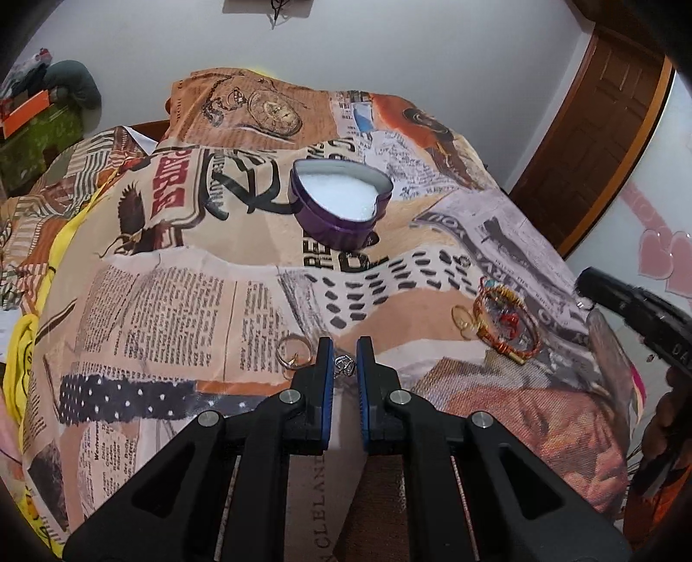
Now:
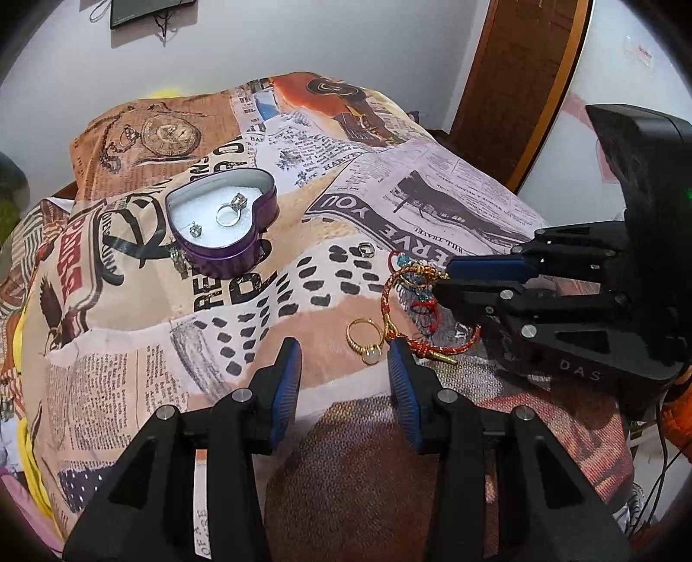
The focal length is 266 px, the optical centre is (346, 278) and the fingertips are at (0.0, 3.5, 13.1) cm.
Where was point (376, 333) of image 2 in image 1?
[470, 321]
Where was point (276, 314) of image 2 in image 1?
[395, 287]
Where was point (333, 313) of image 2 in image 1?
[443, 296]
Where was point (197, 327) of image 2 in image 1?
[307, 279]
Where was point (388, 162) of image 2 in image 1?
[477, 202]
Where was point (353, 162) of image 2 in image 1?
[452, 193]
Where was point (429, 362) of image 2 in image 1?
[504, 358]
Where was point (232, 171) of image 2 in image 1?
[356, 164]
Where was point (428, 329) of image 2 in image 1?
[508, 335]
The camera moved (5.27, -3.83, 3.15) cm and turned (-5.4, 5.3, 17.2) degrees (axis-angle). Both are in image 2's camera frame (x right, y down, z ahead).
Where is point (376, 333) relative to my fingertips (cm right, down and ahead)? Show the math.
In image 1: (470, 321)
Lens distortion: small
With the camera's turn undone = (470, 321) rotated by (5.4, -5.3, -17.2) degrees = (444, 262)
Disparity in y = 262 - 333 = -71 px
Pixels from centre = 262 - 278 = -16 px
Depth = (focal length · move down - pixels from centre · move ahead) / disparity = (266 · (-3.83) - (-16) · 3.15) / (-71) = (-1018.78 - (-50.4)) / (-71) = -968.38 / (-71) = 13.6 cm
Right of the camera = (x - centre x) · depth / focal length = (376 - 346) · 13.6 / 266 = 1.5 cm
Down from the camera = (y - centre y) · depth / focal length = (333 - 278) · 13.6 / 266 = 2.8 cm
From the fingertips = (right, down, depth) - fingertips = (1.5, 2.8, 13.6) - (0.0, 3.5, 13.1) = (1.5, -0.7, 0.5) cm
Is that point where the fingertips would close? maybe
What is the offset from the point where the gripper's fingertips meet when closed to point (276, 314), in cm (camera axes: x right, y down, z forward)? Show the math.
In image 1: (395, 287)
Lens distortion: small
With the camera's turn undone = (395, 287) rotated by (5.4, -5.3, -17.2) degrees = (367, 251)
Disparity in x = 367 - 276 = 91 px
Pixels from centre = 367 - 346 = 21 px
Depth = (focal length · move right - pixels from centre · move ahead) / disparity = (266 · 5.27 - 21 · 3.15) / 91 = (1401.82 - 66.15) / 91 = 1335.67 / 91 = 14.7 cm
Right of the camera ≈ -4.0 cm
Down from the camera ≈ 2.1 cm
From the fingertips = (right, down, depth) - fingertips = (-4.0, 2.1, 14.7) - (0.0, 3.5, 13.1) = (-4.0, -1.4, 1.6) cm
Is that point where the fingertips would close? no
